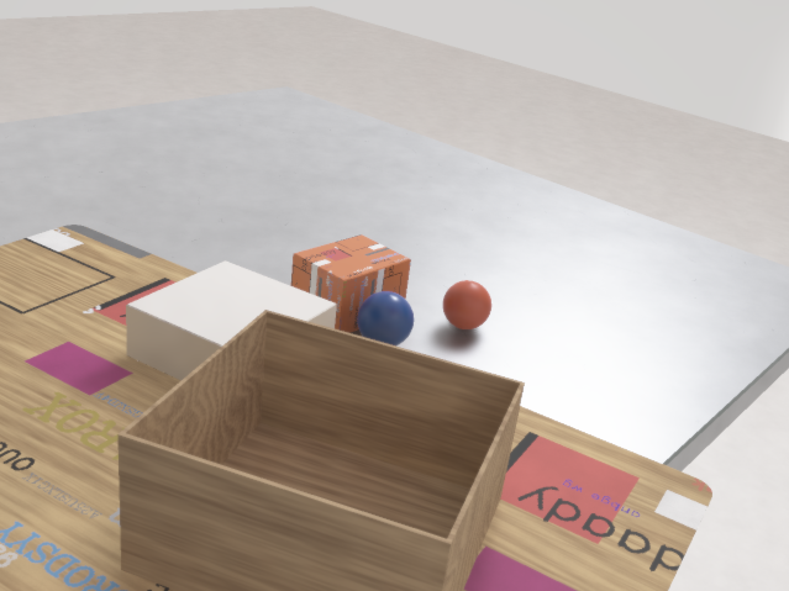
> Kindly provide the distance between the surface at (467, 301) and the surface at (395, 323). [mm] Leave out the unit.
73
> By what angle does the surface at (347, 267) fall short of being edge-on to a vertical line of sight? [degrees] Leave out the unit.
90
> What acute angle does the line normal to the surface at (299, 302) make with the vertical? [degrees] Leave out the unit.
0
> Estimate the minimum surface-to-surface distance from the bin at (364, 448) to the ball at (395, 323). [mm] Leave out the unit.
117
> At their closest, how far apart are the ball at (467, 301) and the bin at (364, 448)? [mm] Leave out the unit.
183
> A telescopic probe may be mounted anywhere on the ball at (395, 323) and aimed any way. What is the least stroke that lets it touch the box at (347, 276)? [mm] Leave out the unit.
5
